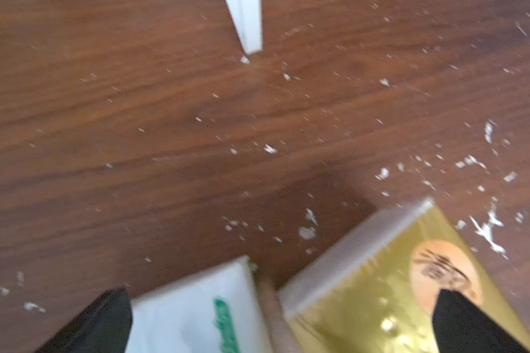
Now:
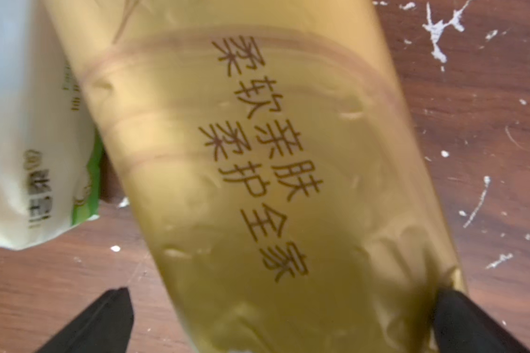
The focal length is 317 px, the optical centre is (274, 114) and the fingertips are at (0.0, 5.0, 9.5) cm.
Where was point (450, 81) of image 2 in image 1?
[514, 263]
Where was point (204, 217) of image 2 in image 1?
out of view
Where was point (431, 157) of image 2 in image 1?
out of view
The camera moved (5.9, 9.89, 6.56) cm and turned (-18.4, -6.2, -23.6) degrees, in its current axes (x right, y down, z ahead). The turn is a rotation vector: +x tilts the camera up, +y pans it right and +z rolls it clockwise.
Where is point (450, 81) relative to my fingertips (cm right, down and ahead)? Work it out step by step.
In image 1: (514, 263)
Lens distortion: small
Without the rotation = (514, 263) rotated by (18.4, 6.2, 23.6) degrees = (476, 242)
Disparity in y = 242 - 81 = 161 px
Pixels from centre = 242 - 114 = 128 px
Depth = (focal length × move down - pixels from centre × move ahead) / disparity = (317 × 9.89 - 128 × 6.56) / 161 = (3135.13 - 839.68) / 161 = 2295.45 / 161 = 14.3 cm
Right of the camera = (x - centre x) × depth / focal length = (450 - 274) × 14.3 / 317 = 7.9 cm
Down from the camera = (y - centre y) × depth / focal length = (81 - 114) × 14.3 / 317 = -1.5 cm
From the fingertips = (right, down, depth) - fingertips = (7.9, -1.5, 14.3) - (0.0, 5.0, 9.5) = (7.9, -6.5, 4.8) cm
Between the fingers? no
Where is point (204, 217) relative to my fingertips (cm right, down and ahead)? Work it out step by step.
In image 1: out of view, so can't triangulate
Estimated depth ≈ 7.6 cm
Right of the camera ≈ -1.7 cm
Down from the camera ≈ 2.3 cm
From the fingertips = (right, down, depth) - fingertips = (-1.7, 2.3, 7.6) - (0.0, 5.0, 9.5) = (-1.7, -2.7, -1.9) cm
Between the fingers? no
